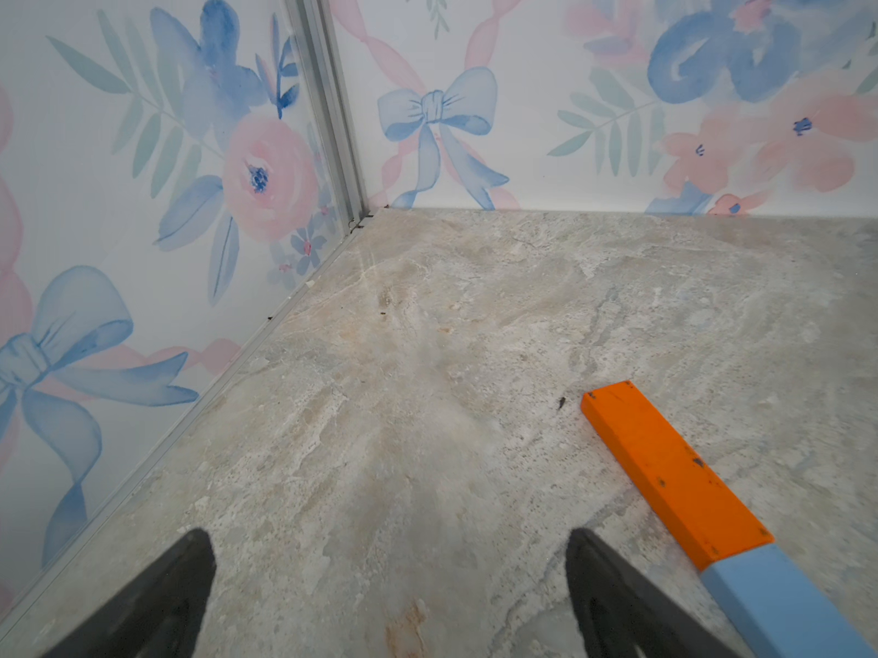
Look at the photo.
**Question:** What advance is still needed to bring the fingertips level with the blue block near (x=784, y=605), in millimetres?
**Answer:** Around 17mm forward.

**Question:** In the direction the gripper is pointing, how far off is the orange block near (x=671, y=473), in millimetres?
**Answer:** Approx. 67mm.

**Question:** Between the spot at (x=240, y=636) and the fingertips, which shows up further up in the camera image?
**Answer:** The fingertips are further up in the camera image.

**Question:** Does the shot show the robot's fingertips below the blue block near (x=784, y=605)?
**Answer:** No.

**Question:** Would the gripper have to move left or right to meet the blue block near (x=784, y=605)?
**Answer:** From what I can see, right.

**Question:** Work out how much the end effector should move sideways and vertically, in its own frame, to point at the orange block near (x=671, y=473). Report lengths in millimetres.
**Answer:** Go 134mm to the right and 47mm down.

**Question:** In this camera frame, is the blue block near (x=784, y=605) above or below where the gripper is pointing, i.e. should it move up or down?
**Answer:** In the picture, down.

